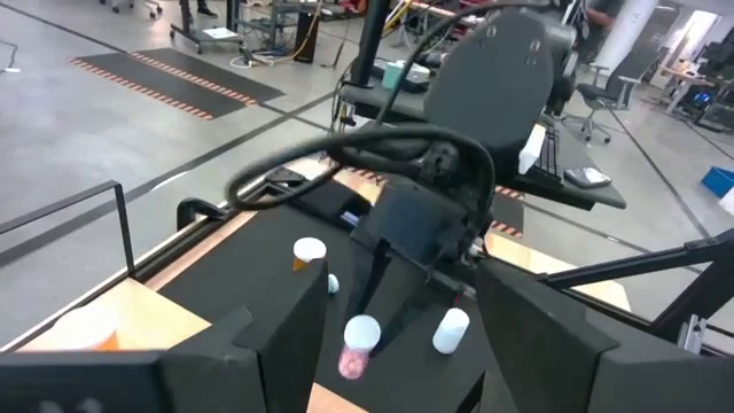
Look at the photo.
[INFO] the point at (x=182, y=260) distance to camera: 53.9 centimetres
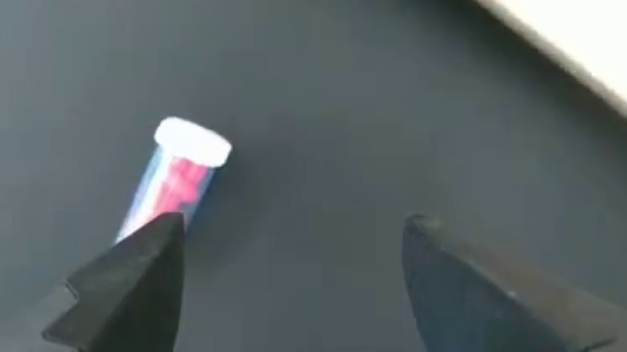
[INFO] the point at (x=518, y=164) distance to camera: 21.6 centimetres
